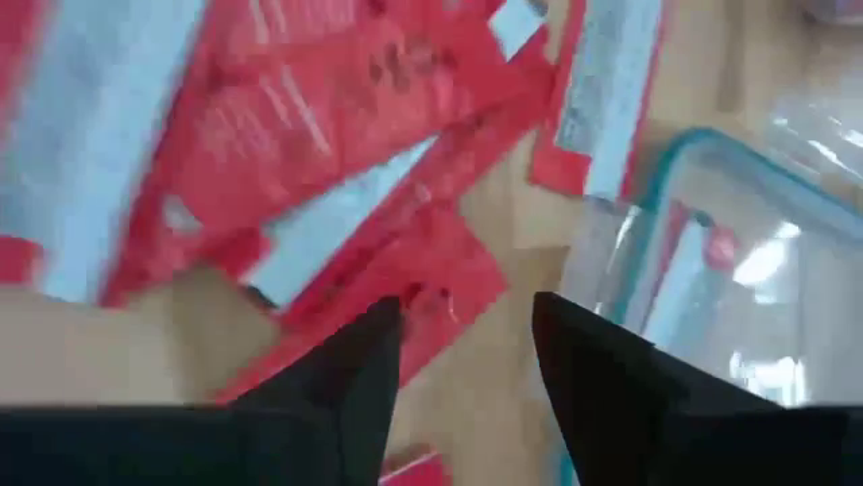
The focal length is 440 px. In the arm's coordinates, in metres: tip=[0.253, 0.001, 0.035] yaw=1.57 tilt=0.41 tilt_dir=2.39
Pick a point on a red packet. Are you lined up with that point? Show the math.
Red packet: pixel (583, 153)
Where the gripper would land: (430, 293)
Offset right in the image ~ 0.061 m
Offset up in the image ~ 0.050 m
Image right, in the arm's axes = (cos(yaw), sin(yaw)) = (cos(1.57), sin(1.57)) = (0.001, 1.000)
Image up, in the arm's axes = (-sin(yaw), cos(yaw)) = (-1.000, 0.001)
Move = offset right * image right + offset up * image up = 0.061 * (0.001, 1.000) + 0.050 * (-1.000, 0.001) = (-0.050, 0.061) m
New position = tip + move = (0.253, 0.001) + (-0.050, 0.061) = (0.203, 0.062) m
Distance to move = sqrt((-0.050)**2 + 0.061**2) = 0.079 m
Lined up (within 0.02 m)? 0.079 >= 0.02, so no
